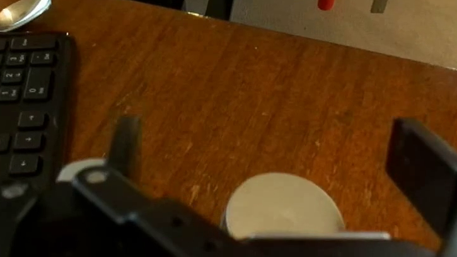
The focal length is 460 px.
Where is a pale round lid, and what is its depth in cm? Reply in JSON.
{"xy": [283, 206], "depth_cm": 17.1}
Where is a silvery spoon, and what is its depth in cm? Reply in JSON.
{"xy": [16, 14], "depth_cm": 42.2}
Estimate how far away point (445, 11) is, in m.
1.546
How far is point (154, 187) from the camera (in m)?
0.302
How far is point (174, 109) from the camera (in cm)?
34.7
